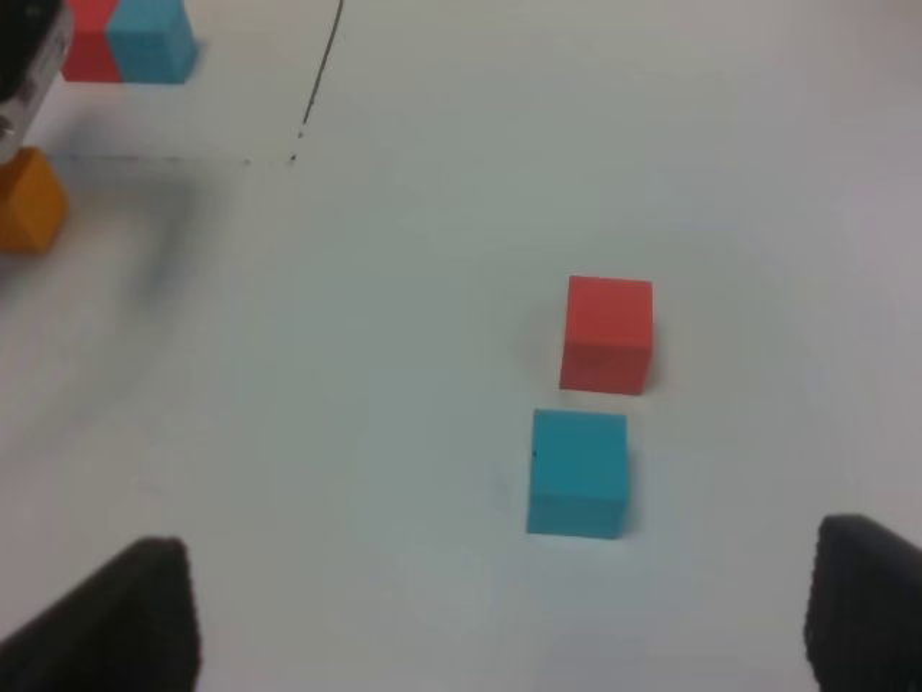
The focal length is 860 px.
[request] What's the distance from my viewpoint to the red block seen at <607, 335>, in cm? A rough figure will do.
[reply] 38
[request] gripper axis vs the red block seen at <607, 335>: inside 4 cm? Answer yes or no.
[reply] No
